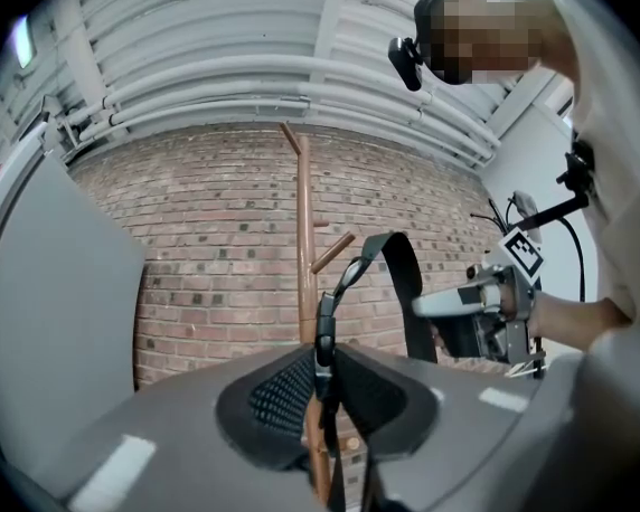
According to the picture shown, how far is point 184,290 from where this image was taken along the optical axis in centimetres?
52.6

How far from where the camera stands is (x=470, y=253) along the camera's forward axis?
33.28 inches

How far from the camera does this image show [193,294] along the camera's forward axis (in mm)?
526

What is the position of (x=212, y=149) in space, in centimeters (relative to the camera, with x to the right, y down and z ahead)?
(-64.7, -64.5, 82.7)

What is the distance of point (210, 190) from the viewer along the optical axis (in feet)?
2.32

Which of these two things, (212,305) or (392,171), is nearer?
(212,305)

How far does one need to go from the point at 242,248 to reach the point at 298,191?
15.04 inches

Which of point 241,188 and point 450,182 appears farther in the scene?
point 450,182

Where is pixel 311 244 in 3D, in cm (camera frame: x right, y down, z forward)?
(-1.5, -2.1, 30.3)

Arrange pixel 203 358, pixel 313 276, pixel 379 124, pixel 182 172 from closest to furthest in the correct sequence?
pixel 313 276, pixel 203 358, pixel 182 172, pixel 379 124

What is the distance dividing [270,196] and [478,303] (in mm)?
797

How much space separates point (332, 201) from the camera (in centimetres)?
78.6

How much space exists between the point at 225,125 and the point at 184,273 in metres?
1.08

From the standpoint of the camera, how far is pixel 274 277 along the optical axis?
0.60 metres

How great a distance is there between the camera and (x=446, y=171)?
120.9 cm

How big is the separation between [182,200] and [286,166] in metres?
0.55

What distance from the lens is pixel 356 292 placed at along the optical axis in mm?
631

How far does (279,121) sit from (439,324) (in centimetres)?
145.0

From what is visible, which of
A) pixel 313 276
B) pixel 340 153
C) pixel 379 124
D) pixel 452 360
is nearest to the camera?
pixel 313 276

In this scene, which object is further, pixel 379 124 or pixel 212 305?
pixel 379 124

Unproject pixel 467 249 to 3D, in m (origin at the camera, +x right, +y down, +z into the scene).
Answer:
(0.917, -0.049, 0.848)

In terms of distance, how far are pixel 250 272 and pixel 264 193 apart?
0.38 metres

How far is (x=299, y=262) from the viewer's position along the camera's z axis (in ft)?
0.95
